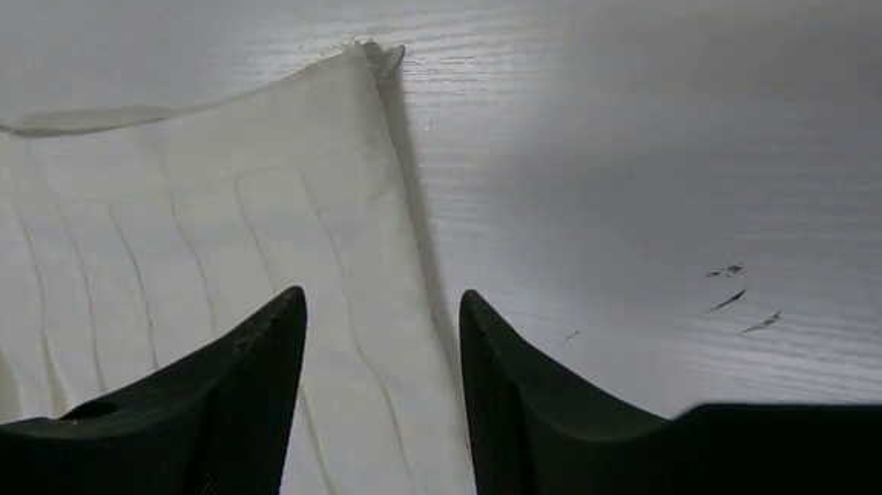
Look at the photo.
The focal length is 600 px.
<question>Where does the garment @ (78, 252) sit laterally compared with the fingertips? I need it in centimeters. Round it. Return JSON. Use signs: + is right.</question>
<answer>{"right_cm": -16}</answer>
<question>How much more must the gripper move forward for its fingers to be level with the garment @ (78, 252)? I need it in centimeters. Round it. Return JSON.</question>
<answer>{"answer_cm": 11}</answer>
